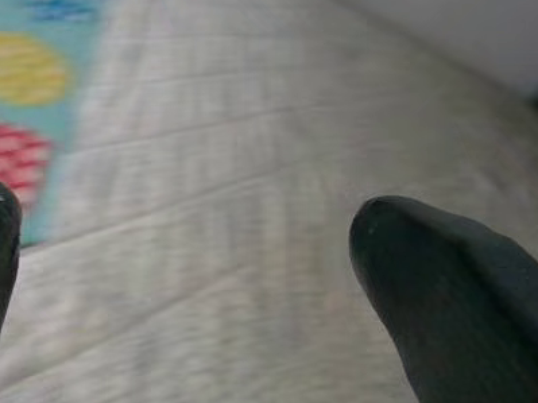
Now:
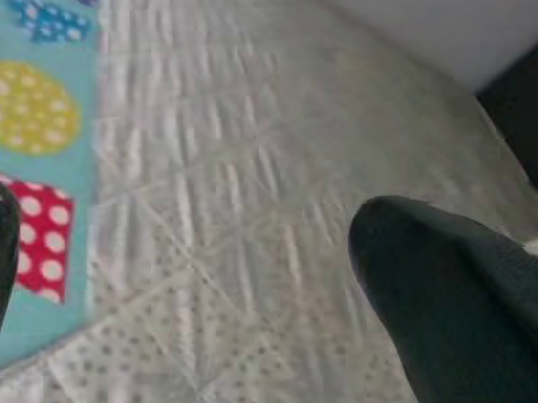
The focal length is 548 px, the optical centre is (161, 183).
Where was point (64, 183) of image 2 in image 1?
[47, 130]
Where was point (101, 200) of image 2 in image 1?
[81, 149]
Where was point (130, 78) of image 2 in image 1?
[130, 56]
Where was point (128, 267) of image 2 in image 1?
[99, 204]
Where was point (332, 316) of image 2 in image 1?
[312, 273]
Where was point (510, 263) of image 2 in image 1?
on the gripper
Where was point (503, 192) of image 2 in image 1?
out of view
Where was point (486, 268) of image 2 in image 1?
on the gripper
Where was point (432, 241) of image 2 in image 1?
on the gripper
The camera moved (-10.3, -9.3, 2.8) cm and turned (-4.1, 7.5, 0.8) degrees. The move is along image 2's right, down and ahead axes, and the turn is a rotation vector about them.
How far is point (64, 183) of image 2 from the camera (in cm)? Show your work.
In image 1: (47, 130)
Lens distortion: small
Corrected for the turn = (47, 130) rotated by (4.1, -7.5, -0.8) degrees = (-33, 89)
Shift in x = -33 − 64 = -97 px
Pixels from centre = -33 − 161 = -194 px
Depth = (focal length × move right − pixels from centre × move ahead) ÷ shift = (548 × (-10.3) − (-194) × 2.8) ÷ (-97) = (-5644.4 − (-543.2)) ÷ (-97) = -5101.2 ÷ (-97) = 52.6 cm
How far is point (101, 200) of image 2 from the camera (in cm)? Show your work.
In image 1: (81, 149)
Lens distortion: small
Corrected for the turn = (81, 149) rotated by (4.1, -7.5, -0.8) degrees = (4, 109)
Shift in x = 4 − 101 = -97 px
Pixels from centre = 4 − 161 = -157 px
Depth = (focal length × move right − pixels from centre × move ahead) ÷ shift = (548 × (-10.3) − (-157) × 2.8) ÷ (-97) = (-5644.4 − (-439.6)) ÷ (-97) = -5204.8 ÷ (-97) = 53.7 cm
